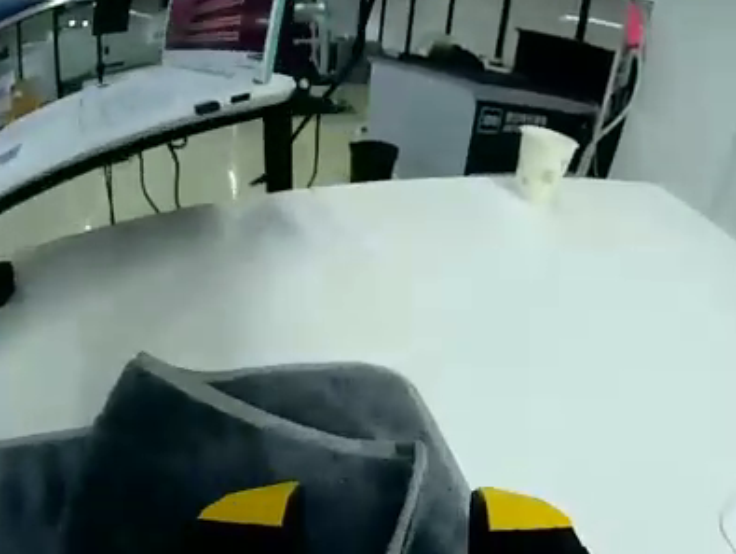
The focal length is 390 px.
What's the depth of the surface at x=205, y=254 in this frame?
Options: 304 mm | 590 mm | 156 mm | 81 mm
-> 304 mm
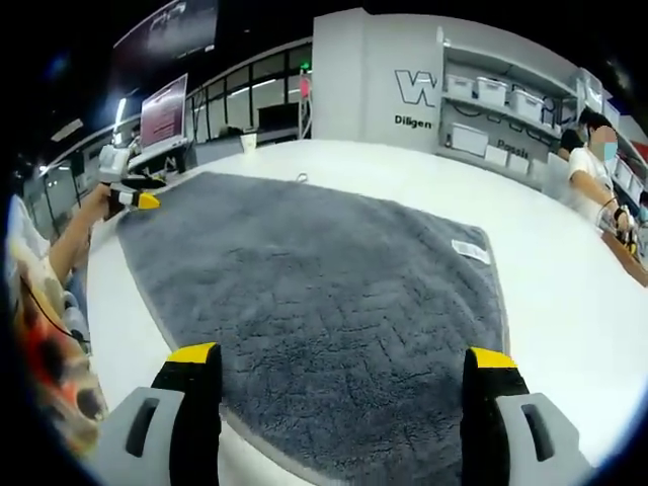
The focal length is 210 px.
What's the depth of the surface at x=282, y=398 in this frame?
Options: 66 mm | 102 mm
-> 102 mm
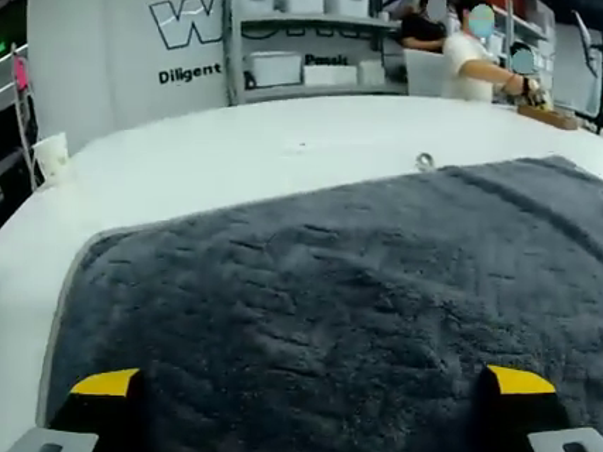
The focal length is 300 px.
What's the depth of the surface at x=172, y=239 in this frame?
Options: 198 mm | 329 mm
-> 198 mm
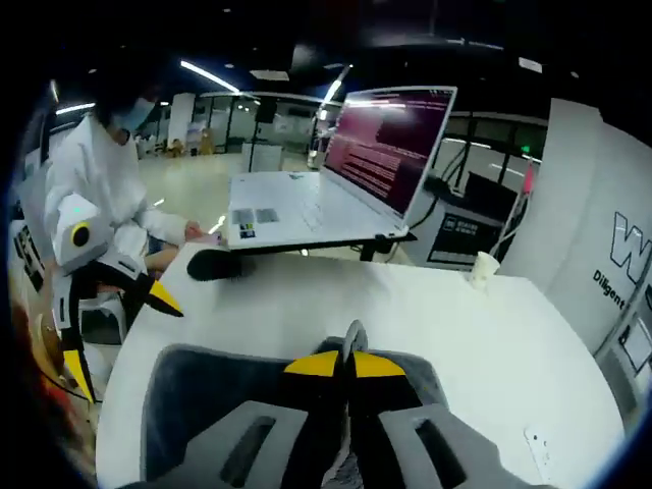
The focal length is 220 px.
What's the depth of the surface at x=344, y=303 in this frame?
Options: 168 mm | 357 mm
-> 357 mm
